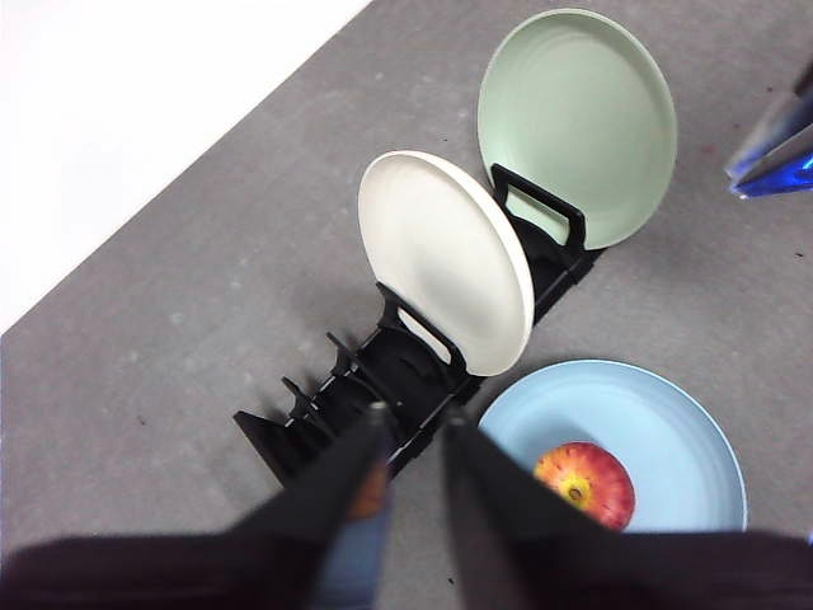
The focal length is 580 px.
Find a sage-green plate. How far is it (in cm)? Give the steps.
Pixel: (577, 111)
Endpoints: (497, 51), (666, 187)
Apparent span = √((666 - 497)² + (187 - 51)²) = 217 px
True span ≈ 18.4 cm
Depth = focal length × true span / apparent span = 580 × 18.4 / 217 = 49.2 cm
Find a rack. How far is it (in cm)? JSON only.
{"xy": [394, 367], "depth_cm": 54.1}
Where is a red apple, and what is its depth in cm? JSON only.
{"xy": [579, 470], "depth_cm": 39.8}
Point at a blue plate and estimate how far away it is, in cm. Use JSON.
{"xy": [614, 406], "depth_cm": 46.7}
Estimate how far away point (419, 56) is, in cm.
74.7
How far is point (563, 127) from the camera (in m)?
0.505
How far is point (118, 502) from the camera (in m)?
0.584
